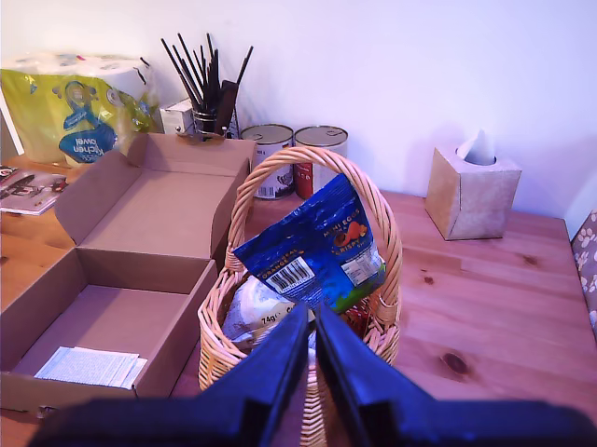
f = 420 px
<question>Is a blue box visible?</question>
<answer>No.</answer>
<question>What's the camera depth reading for the point at (490, 142)? Use millimetres.</question>
<answer>The depth is 677 millimeters.</answer>
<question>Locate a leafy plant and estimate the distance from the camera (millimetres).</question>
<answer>I can't tell, because I don't see any leafy plant.</answer>
<question>Locate the tissue box and estimate the distance from the camera (millimetres).</question>
<answer>(471, 191), 638 millimeters</answer>
<question>Would you say the point at (511, 274) sits under 440 millimeters away from the camera?</question>
<answer>No.</answer>
<question>Any basket in view?</question>
<answer>Yes.</answer>
